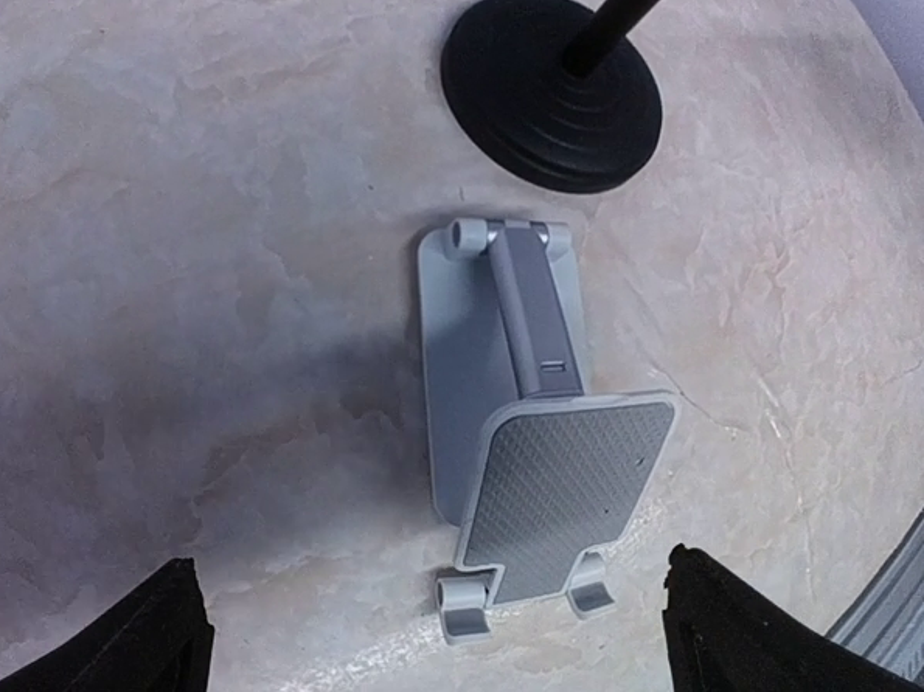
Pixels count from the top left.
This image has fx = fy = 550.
I'm aiming for the grey phone stand at (567, 483): left or right from here? Answer: right
Can you tell how far the grey phone stand at (567, 483) is from the camera? Answer: 6.1 inches
